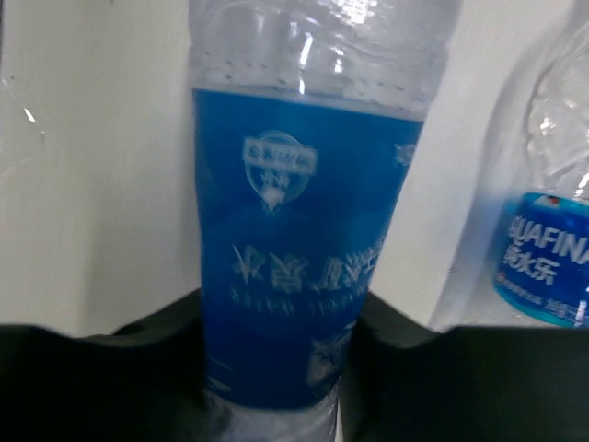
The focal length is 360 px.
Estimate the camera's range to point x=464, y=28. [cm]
14.1 centimeters
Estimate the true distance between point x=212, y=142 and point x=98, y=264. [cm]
11.0 centimeters
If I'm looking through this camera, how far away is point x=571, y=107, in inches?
6.1 inches
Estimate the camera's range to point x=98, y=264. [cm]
14.5 centimeters
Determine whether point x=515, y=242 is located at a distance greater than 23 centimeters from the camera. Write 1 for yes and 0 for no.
0
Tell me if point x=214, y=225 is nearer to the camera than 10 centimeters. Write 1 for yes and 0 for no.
1
